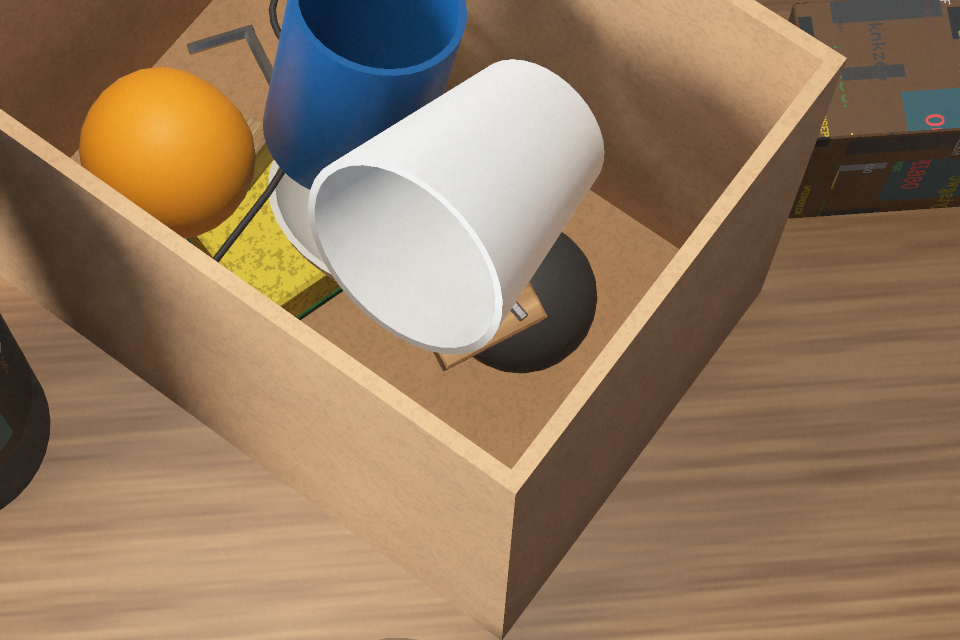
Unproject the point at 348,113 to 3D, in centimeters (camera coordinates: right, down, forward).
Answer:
(-5.0, -7.8, 77.0)

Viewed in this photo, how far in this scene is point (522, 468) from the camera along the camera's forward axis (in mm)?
666

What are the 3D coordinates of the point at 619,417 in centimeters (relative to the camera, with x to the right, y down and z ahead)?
(5.3, 3.7, 76.9)

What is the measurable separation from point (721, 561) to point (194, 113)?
29.5cm

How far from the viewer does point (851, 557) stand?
883 mm

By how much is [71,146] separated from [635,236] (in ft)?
0.86

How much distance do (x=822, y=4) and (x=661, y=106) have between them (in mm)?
108

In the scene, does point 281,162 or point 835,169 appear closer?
point 281,162

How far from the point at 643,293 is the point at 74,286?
0.26 m

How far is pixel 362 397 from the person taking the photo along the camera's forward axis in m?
0.69

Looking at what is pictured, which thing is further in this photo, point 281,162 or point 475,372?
point 475,372

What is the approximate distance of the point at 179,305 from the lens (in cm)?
75.0

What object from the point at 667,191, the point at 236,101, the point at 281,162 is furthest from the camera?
the point at 236,101

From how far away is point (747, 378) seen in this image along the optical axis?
2.993ft

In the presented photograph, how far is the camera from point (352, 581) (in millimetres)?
877

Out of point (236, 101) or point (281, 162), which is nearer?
point (281, 162)

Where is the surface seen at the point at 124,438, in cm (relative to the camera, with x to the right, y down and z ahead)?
(-15.7, 5.2, 89.9)

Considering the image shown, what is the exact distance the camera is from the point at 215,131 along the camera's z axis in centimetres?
82.4

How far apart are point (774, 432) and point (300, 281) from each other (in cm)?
22.0

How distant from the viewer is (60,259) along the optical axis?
0.82 m

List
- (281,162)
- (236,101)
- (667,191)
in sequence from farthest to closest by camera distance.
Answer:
1. (236,101)
2. (667,191)
3. (281,162)

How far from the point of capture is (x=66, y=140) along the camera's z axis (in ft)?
3.05

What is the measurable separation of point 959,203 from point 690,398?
0.519ft
